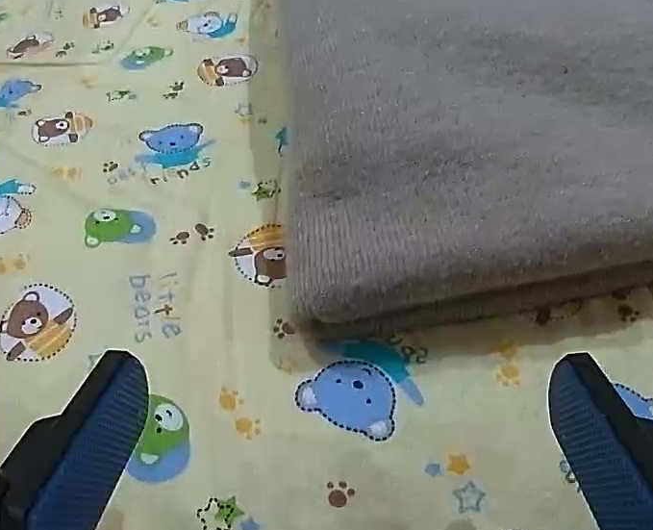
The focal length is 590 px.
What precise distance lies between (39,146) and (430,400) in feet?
0.711

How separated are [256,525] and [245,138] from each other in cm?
17.7

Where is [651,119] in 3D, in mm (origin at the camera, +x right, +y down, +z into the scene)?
(131, -56, 208)

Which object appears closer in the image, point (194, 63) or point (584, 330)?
point (584, 330)

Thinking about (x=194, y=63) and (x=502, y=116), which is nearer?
(x=502, y=116)

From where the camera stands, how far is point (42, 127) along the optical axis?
0.906 feet

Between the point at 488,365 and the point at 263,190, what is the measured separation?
119 mm

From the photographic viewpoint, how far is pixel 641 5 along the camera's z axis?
243mm

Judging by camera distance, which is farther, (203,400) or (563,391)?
(203,400)

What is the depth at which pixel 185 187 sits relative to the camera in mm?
248

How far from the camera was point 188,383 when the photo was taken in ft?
0.606

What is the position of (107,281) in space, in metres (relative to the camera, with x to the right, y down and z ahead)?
(-0.081, 0.007, 0.209)

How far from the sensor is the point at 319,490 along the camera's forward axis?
16.2 centimetres

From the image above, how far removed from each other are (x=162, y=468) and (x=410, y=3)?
0.202 meters

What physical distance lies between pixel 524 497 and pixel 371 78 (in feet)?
0.494

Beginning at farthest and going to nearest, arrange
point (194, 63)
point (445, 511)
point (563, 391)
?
point (194, 63) → point (445, 511) → point (563, 391)

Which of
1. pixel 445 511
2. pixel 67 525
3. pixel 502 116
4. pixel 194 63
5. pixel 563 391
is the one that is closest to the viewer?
pixel 67 525

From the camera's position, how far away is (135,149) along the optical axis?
264mm

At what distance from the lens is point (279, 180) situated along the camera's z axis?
0.823 ft

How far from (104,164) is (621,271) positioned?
22.2 cm

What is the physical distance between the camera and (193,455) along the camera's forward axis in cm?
16.9

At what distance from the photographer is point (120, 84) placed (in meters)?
0.304

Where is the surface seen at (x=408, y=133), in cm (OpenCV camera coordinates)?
(2.7, -4.4, 19.3)
